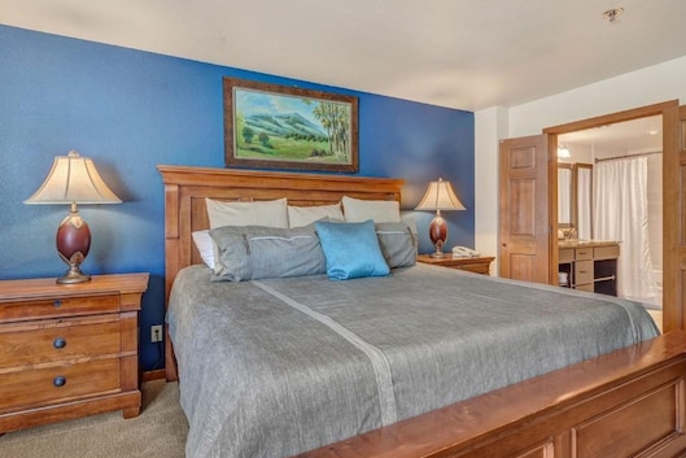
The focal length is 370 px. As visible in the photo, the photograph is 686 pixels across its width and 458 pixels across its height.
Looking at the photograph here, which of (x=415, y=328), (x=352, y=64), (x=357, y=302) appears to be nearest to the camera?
(x=415, y=328)

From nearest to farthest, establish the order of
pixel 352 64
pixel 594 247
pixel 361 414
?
pixel 361 414 < pixel 352 64 < pixel 594 247

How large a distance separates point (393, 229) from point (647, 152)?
15.4 feet

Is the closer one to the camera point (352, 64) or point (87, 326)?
point (87, 326)

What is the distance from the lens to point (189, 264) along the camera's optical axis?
2747mm

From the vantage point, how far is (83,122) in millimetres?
2482

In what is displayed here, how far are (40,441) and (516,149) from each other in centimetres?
445

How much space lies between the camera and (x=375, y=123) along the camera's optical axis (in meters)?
3.68

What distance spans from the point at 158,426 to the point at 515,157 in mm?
3936

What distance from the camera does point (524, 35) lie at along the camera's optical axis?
2.53 metres

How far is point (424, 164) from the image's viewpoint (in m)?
4.01

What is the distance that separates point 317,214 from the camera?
287 centimetres

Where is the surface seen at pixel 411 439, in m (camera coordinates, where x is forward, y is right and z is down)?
(0.97, 0.17, 0.54)

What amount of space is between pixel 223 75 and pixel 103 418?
248 centimetres

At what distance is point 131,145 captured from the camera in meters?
2.63

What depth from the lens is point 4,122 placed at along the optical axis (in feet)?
7.46

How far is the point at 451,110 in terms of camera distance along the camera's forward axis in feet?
13.8

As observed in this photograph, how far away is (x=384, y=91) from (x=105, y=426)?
3346mm

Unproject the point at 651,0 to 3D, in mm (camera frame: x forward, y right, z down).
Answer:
(2140, 1729, -1283)

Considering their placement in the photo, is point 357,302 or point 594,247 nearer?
point 357,302

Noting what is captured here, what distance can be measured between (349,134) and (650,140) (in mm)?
4625

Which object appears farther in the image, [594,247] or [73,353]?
[594,247]

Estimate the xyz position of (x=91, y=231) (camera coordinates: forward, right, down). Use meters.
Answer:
(2.51, -1.73, 0.02)
